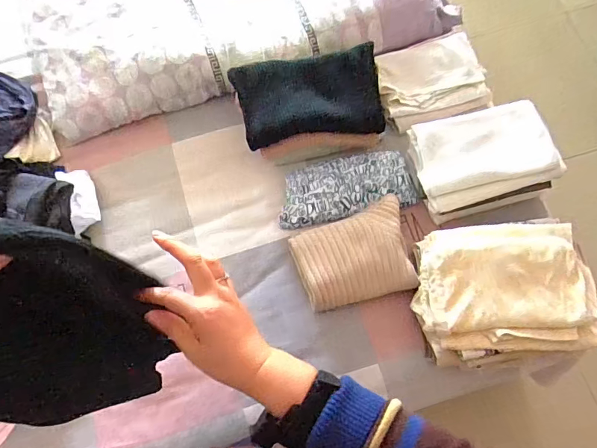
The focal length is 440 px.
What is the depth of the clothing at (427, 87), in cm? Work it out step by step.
Endpoints: (380, 98), (482, 66)
Real span ~ 24.8 cm
Span in the image = sqrt((482 - 380)**2 + (98 - 66)**2) = 107 px
Distance from the camera = focal length * real span / span in the image = 440 * 24.8 / 107 = 102.0 cm
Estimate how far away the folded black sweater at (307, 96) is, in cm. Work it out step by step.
Endpoints: (241, 112), (378, 87)
Real span ~ 29.0 cm
Span in the image = sqrt((378 - 241)**2 + (112 - 87)**2) = 139 px
Distance from the camera = focal length * real span / span in the image = 440 * 29.0 / 139 = 91.8 cm
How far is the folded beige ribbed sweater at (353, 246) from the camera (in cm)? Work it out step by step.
Endpoints: (296, 269), (406, 241)
Real span ~ 22.9 cm
Span in the image = sqrt((406 - 296)**2 + (269 - 241)**2) = 114 px
Distance from the camera = focal length * real span / span in the image = 440 * 22.9 / 114 = 88.4 cm
